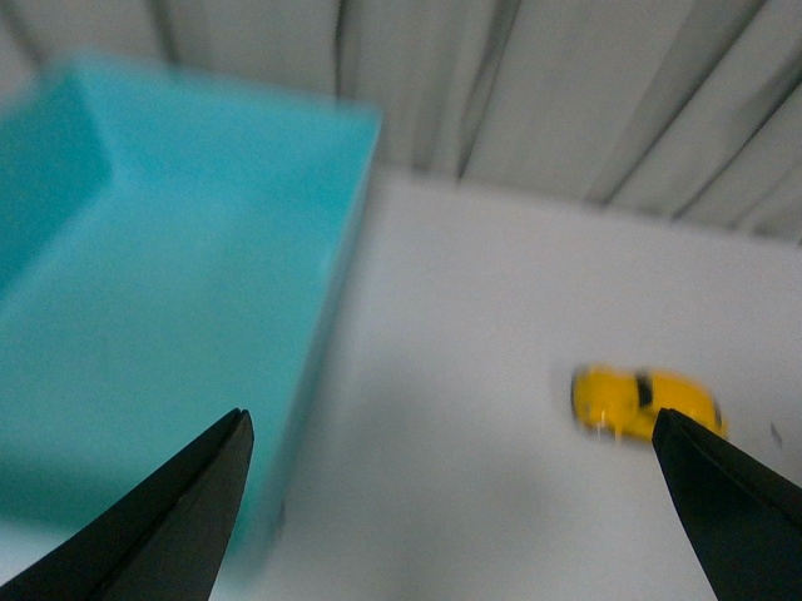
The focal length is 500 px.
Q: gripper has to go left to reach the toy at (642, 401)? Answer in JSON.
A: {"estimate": false}
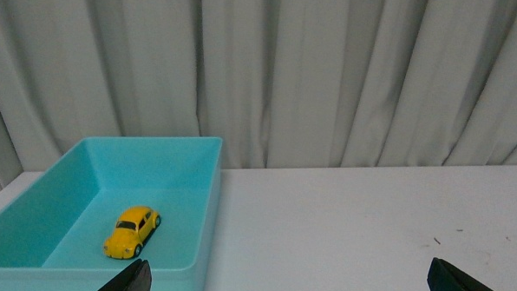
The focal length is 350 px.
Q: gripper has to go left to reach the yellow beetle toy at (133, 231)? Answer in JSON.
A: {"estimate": true}
